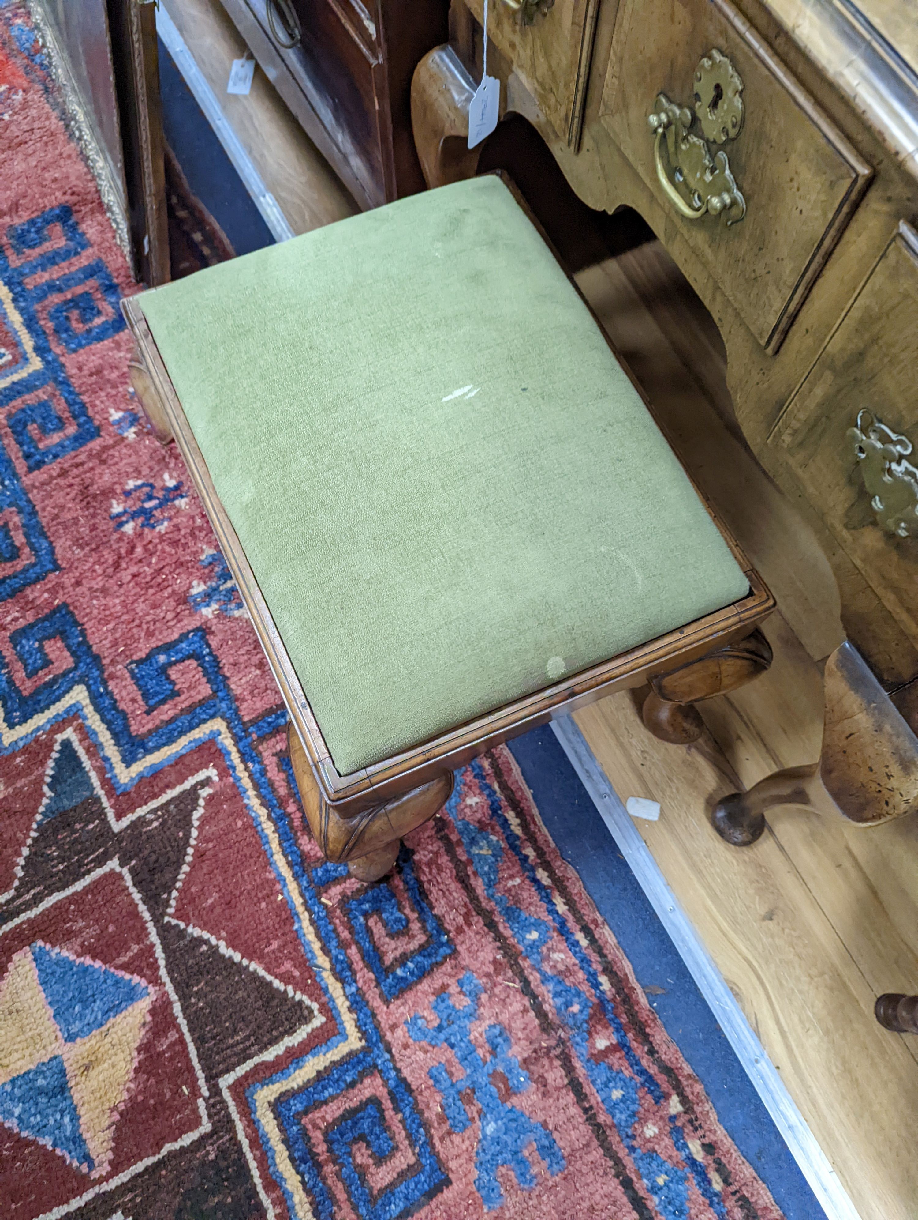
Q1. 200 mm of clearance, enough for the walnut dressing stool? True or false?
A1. False

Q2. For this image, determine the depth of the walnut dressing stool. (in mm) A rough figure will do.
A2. About 853 mm.

